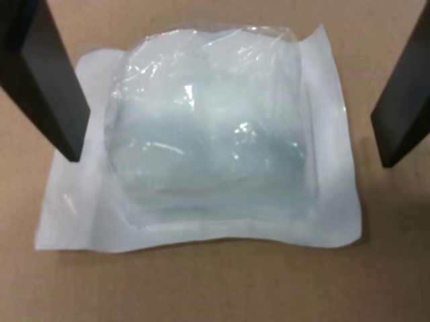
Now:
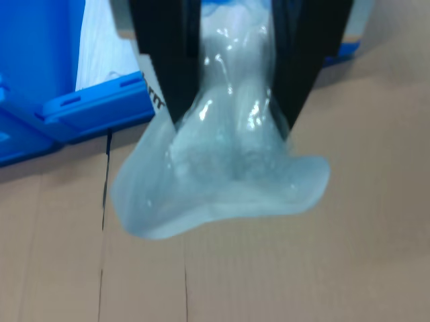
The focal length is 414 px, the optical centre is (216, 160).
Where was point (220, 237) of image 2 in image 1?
out of view
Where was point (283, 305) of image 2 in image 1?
out of view
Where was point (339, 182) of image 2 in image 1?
out of view
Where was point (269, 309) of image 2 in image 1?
out of view
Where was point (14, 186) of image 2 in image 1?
out of view
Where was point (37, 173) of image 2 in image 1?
out of view
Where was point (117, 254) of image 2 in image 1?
out of view
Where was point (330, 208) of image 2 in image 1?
out of view
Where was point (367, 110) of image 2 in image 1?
out of view
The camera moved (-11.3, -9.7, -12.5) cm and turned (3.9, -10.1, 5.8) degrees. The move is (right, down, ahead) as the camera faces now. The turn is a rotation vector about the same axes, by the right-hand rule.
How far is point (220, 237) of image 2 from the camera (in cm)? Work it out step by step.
Same point in image 1: out of view, so can't triangulate
Depth by eye ≈ 32.8 cm
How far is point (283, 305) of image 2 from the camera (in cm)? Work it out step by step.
Same point in image 1: out of view, so can't triangulate
Depth by eye ≈ 28.8 cm
